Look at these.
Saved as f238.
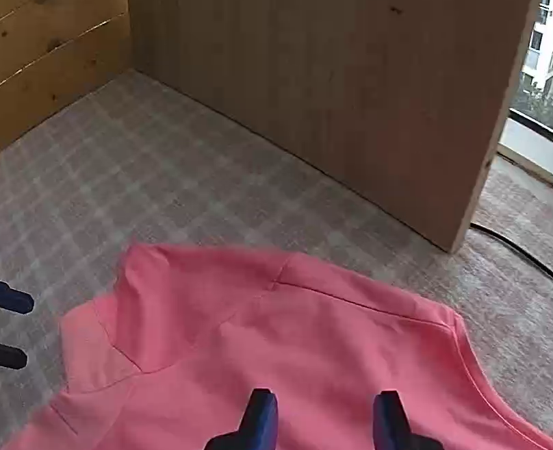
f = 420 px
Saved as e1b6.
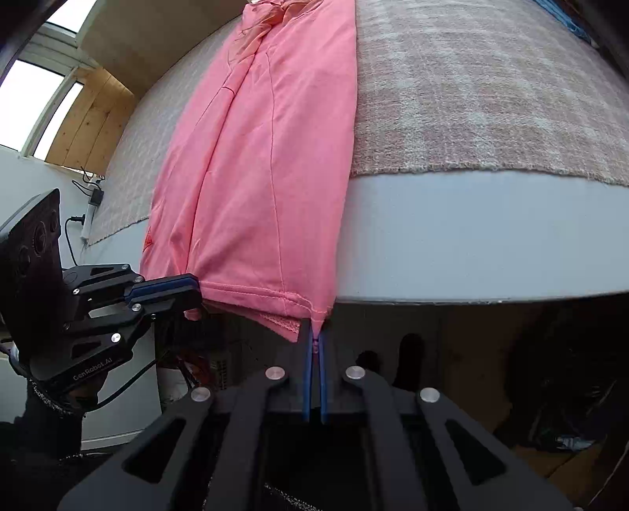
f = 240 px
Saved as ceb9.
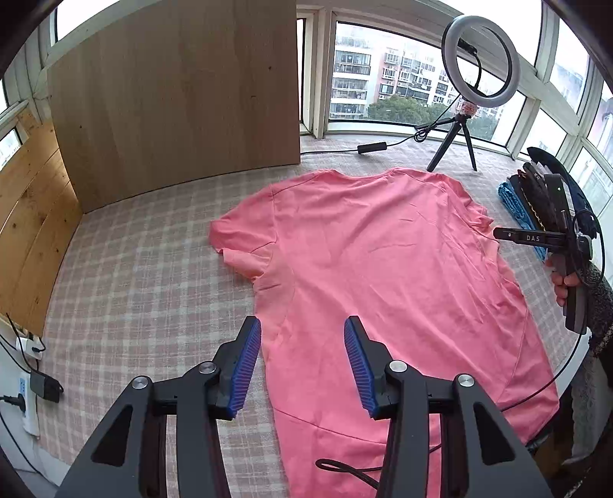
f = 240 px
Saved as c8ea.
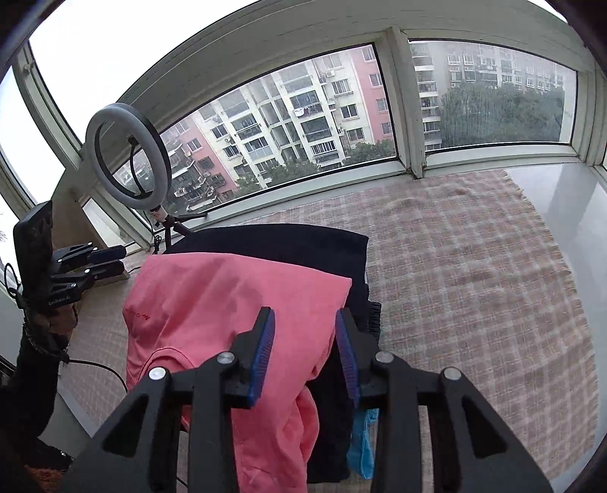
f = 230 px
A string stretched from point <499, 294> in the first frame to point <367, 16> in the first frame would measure 20.2 centimeters.
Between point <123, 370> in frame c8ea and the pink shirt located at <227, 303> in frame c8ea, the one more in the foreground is the pink shirt located at <227, 303> in frame c8ea.
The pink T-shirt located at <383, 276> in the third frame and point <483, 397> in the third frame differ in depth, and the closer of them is point <483, 397> in the third frame.
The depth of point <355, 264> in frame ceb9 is 32.3 centimeters.
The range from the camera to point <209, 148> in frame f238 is 40.3 centimeters.
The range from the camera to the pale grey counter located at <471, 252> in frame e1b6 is 8.0 centimeters.
